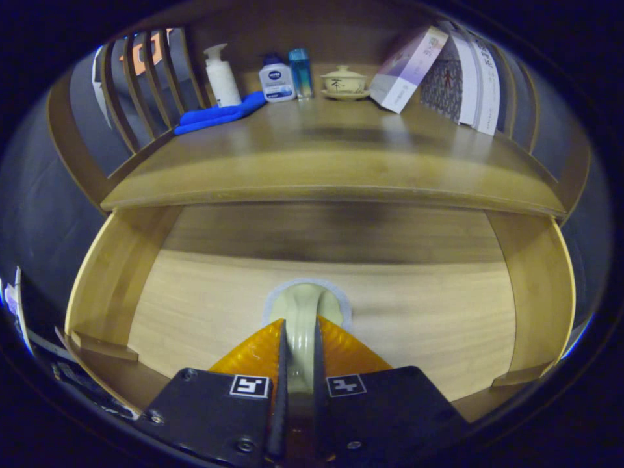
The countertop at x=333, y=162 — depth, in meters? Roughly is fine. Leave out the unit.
0.13
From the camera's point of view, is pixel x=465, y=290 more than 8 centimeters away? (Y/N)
Y
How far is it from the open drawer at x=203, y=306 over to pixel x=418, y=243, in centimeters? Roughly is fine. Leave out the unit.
26
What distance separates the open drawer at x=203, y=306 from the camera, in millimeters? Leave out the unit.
192
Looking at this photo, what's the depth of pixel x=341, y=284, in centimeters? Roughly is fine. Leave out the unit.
20
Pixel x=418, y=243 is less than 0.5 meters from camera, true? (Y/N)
Y
